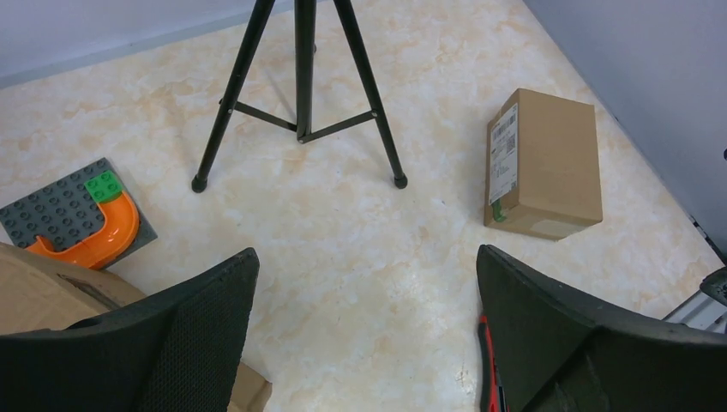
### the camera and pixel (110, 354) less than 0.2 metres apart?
Yes

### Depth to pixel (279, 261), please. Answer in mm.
I'd say 476 millimetres.

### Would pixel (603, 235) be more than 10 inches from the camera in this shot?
Yes

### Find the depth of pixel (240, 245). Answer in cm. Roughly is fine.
It's roughly 47 centimetres from the lens.

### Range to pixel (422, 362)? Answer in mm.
The depth is 467 millimetres.

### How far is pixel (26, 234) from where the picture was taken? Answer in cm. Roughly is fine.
It's about 42 centimetres away.

